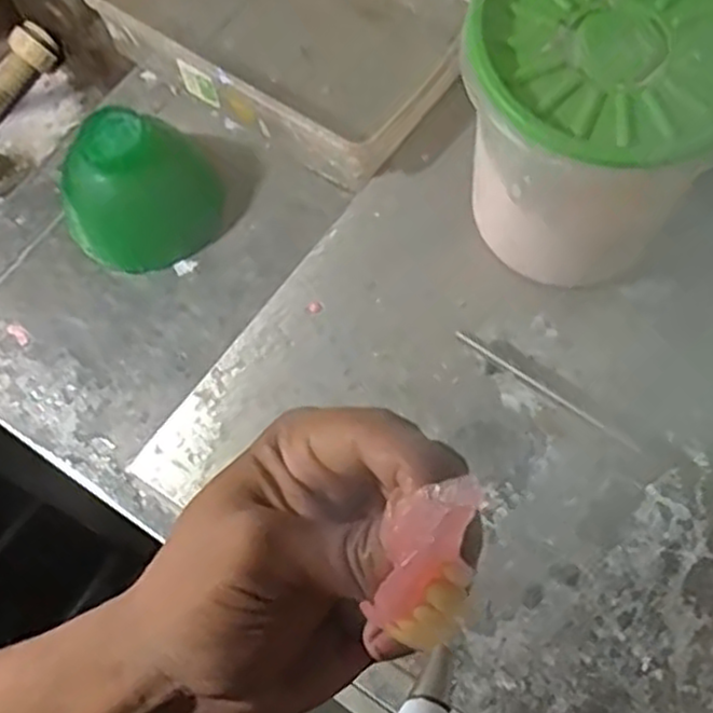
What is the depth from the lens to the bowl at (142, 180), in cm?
60.0
